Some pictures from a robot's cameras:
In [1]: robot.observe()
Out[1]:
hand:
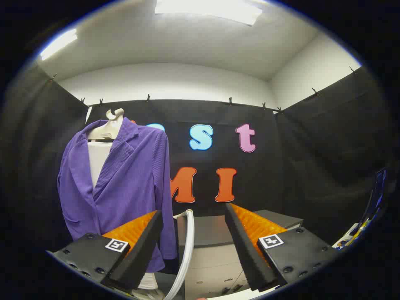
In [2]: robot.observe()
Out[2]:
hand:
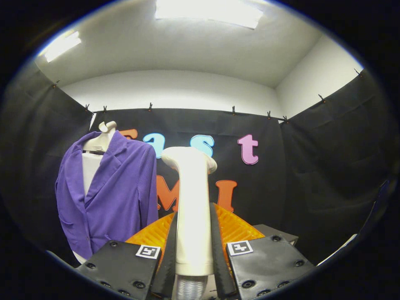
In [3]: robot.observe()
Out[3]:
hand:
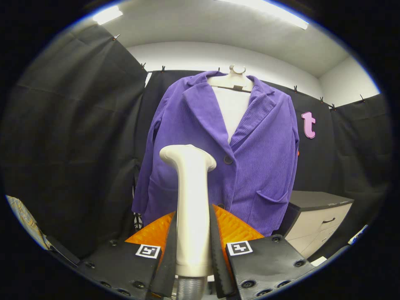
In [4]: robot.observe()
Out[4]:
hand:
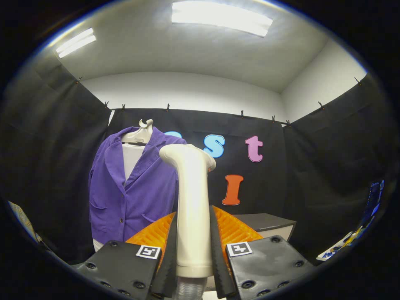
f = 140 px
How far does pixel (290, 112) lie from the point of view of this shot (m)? 2.061 metres
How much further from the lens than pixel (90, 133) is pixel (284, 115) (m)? 1.237 metres
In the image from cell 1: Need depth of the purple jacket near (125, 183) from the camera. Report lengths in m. 0.341 metres
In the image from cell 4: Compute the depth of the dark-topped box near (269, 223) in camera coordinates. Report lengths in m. 0.549 metres
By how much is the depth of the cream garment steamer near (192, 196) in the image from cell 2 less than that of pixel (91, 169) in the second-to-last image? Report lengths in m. 0.524 metres
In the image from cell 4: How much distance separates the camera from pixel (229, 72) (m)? 2.220 metres
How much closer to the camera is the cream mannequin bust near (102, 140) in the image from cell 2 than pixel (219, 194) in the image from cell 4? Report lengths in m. 0.705 metres
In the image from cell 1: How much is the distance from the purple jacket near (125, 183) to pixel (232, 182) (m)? 0.884 metres
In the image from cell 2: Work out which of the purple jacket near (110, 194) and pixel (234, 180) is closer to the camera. the purple jacket near (110, 194)
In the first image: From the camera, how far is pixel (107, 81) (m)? 1.816 metres
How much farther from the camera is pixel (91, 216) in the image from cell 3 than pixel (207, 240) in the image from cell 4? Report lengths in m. 0.513 metres
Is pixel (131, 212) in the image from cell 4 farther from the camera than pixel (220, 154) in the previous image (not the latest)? yes
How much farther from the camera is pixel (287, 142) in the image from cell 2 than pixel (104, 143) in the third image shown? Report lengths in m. 0.444 metres
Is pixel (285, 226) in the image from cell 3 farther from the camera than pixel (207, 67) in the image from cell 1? no
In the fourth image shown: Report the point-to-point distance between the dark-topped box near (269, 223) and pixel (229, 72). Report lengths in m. 2.771 metres
